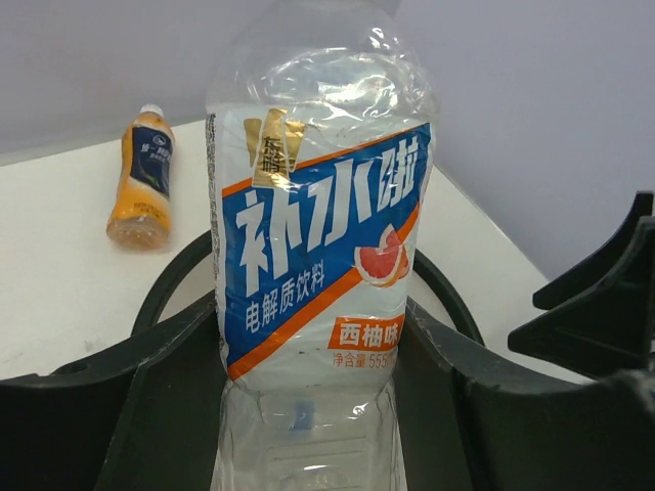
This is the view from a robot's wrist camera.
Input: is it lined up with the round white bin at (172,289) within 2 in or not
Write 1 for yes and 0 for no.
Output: 0
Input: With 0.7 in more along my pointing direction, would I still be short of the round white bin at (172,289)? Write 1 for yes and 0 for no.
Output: 1
